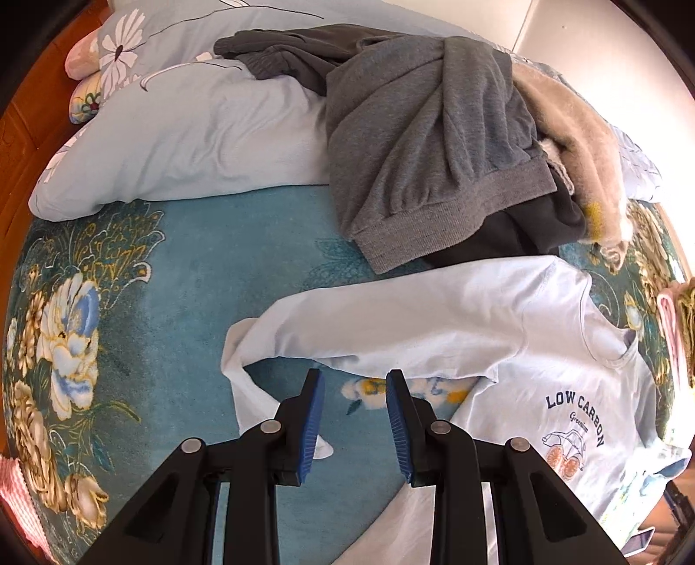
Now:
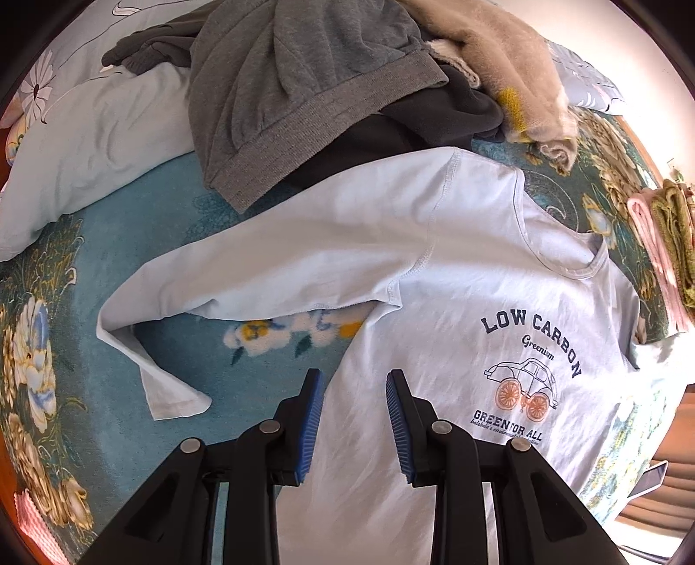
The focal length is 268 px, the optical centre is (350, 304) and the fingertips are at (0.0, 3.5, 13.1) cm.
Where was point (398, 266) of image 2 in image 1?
[507, 353]
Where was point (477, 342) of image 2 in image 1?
[541, 415]
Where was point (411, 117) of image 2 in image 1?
[525, 218]
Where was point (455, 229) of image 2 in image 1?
[540, 322]
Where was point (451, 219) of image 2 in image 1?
[537, 313]
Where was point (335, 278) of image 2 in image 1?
[456, 354]
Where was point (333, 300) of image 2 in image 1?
[453, 372]
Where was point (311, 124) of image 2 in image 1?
[465, 214]
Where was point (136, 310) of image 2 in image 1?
[262, 348]
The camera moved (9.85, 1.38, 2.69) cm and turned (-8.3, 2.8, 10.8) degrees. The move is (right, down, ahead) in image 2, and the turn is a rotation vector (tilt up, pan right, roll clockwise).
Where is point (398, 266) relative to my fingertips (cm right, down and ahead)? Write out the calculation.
In image 1: (507, 353)
Lens distortion: too large to triangulate
Depth by eye ≈ 19.3 cm
Right of the camera = (x - centre x) * depth / focal length = (398 - 350) * 19.3 / 268 = 3.5 cm
Down from the camera = (y - centre y) * depth / focal length = (266 - 304) * 19.3 / 268 = -2.7 cm
Offset = (right, down, depth) - fingertips = (3.5, -2.7, 19.3) - (0.0, 3.5, 13.1) = (3.5, -6.2, 6.2) cm
Between the fingers? no
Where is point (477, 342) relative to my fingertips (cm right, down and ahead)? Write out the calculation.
In image 1: (541, 415)
Lens distortion: too large to triangulate
Depth by eye ≈ 20.4 cm
Right of the camera ≈ 10.6 cm
Down from the camera ≈ 3.2 cm
Offset = (right, down, depth) - fingertips = (10.6, 3.2, 20.4) - (0.0, 3.5, 13.1) = (10.6, -0.3, 7.3) cm
Between the fingers? no
